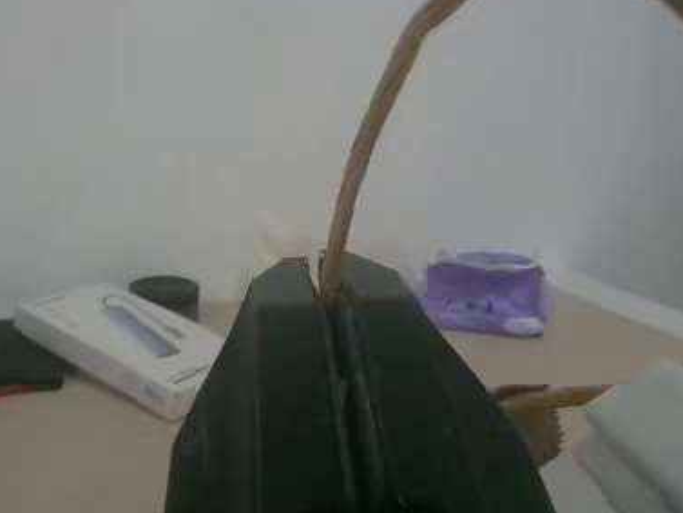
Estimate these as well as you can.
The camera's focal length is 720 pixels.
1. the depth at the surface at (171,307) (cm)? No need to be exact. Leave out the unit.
60
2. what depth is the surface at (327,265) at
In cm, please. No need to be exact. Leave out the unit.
9
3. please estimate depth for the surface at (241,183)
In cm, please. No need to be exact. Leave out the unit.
67
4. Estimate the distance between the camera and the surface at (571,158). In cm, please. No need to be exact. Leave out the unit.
88
